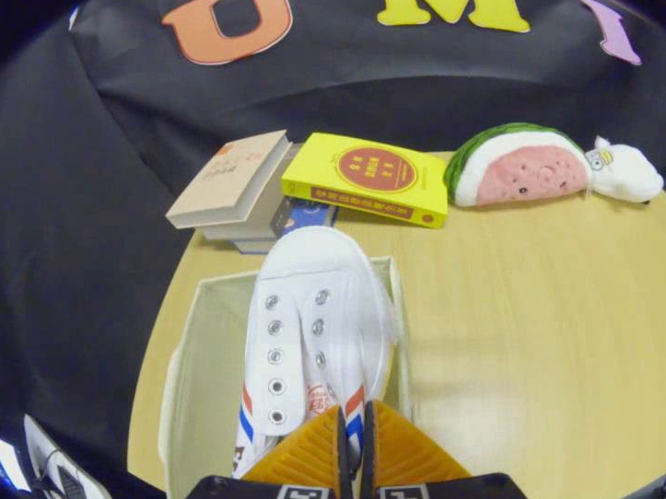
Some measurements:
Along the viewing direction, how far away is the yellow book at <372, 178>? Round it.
18 inches
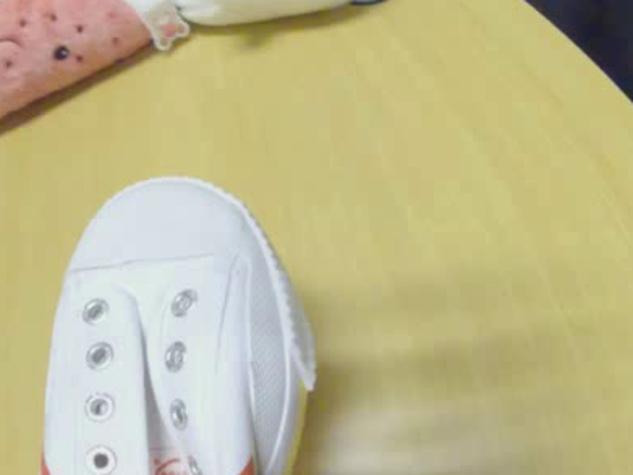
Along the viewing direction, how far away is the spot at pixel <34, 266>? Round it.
13 inches
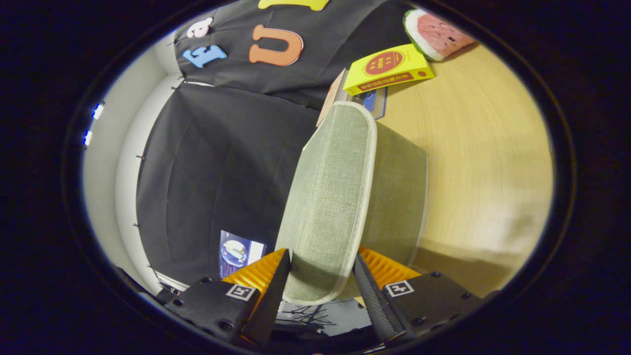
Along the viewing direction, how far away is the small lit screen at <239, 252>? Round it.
30 inches
